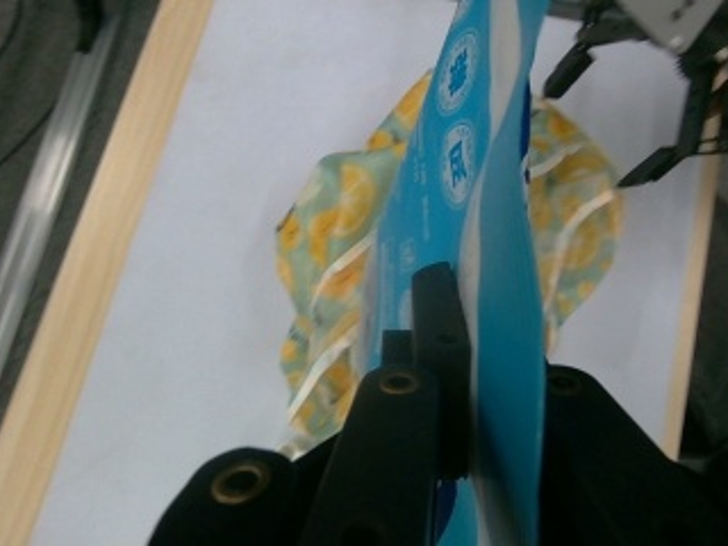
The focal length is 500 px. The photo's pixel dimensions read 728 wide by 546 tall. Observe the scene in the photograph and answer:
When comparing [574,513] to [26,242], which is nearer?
[574,513]

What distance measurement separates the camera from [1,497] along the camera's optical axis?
44.9 centimetres

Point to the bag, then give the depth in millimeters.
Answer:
[344,205], 341 millimeters

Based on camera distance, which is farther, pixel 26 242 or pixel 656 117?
pixel 26 242

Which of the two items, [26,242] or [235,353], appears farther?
[26,242]

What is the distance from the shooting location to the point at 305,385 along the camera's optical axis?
0.353 meters

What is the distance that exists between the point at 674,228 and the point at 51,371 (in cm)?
57.9

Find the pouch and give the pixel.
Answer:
(481, 171)

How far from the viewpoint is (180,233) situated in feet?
1.554

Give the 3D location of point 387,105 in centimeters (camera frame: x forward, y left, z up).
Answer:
(47.6, -2.4, 16.1)

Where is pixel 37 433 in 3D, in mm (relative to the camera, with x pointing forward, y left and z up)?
(457, 286, -141)

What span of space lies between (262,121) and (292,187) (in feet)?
0.244

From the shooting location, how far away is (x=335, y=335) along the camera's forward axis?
346 mm

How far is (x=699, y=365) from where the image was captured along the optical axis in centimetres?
51.4

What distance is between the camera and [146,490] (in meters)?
0.435

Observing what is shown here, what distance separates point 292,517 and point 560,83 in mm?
380

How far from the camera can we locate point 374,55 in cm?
48.7

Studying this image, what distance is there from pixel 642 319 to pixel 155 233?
0.448 m

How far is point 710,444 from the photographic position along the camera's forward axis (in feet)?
1.804
